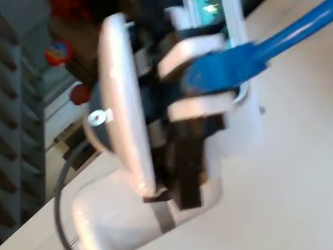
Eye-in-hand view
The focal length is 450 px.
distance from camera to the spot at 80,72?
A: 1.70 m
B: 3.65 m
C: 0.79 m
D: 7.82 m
B
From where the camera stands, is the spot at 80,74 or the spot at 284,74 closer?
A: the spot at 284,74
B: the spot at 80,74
A
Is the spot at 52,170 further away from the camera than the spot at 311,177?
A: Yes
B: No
A
